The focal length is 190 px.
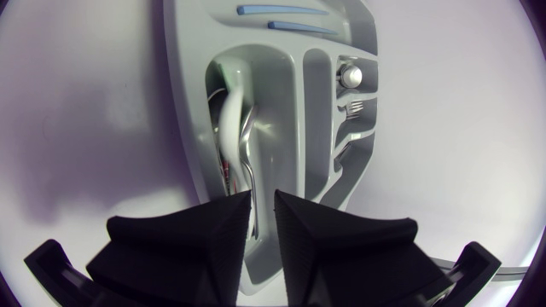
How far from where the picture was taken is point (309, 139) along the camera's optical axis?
174 mm

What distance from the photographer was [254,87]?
125mm

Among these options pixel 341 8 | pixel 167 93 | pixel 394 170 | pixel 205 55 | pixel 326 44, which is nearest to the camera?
pixel 205 55

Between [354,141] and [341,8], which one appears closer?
[341,8]

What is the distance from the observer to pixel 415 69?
0.42 metres

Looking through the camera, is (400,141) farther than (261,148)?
Yes

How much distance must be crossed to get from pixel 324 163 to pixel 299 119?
71mm

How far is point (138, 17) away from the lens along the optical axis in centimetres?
6.7

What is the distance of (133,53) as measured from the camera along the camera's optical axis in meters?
0.07

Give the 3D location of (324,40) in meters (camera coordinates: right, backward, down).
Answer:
(0.045, -0.126, -0.078)

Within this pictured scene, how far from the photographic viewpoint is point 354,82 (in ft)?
0.95

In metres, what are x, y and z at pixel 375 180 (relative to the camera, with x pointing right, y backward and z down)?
(0.407, -0.624, 0.135)

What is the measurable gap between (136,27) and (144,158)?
0.227 ft

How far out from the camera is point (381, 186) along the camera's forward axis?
0.61 meters

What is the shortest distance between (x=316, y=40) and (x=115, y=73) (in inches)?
4.93

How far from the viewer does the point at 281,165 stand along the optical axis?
0.14m

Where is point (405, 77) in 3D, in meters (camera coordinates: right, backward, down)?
(0.429, -0.454, -0.204)

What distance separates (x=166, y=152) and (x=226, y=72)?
5.5 centimetres

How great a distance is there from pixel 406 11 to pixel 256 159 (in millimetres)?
639

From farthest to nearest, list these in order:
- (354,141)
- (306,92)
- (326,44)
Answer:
(354,141) → (306,92) → (326,44)

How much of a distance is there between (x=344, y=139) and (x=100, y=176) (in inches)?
11.41

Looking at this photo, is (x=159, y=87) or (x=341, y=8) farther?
(x=341, y=8)

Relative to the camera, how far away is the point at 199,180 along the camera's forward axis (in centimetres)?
8.5
